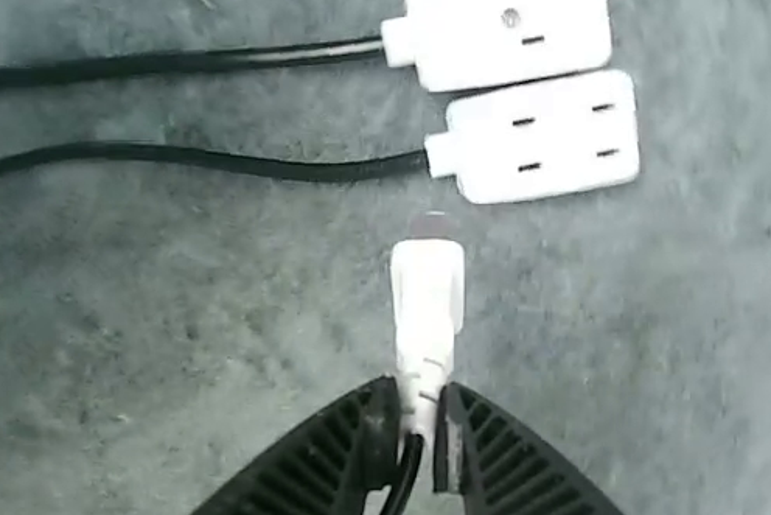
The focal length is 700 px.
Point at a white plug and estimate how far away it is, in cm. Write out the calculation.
Pixel: (513, 17)
Edge pixels: (384, 41), (606, 1)
Size in the image = √((606 - 384)² + (41 - 1)²) = 226 px
True size ≈ 5.8 cm
Distance from the camera = focal length × true size / size in the image = 700 × 5.8 / 226 = 18.0 cm
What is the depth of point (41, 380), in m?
0.20
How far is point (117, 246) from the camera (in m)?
0.19
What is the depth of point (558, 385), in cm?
22.9
